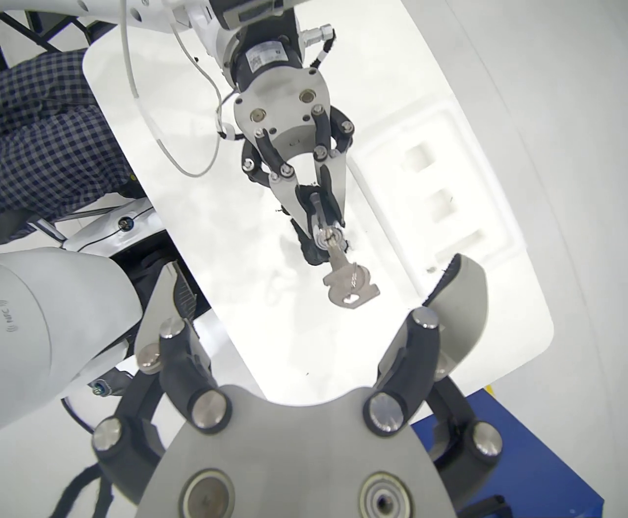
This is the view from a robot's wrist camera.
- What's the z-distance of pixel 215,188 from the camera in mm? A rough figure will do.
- ~442 mm
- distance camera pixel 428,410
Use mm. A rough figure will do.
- ~483 mm
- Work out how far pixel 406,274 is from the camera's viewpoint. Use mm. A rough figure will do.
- ~451 mm
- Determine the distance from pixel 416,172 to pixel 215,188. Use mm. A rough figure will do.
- ~368 mm
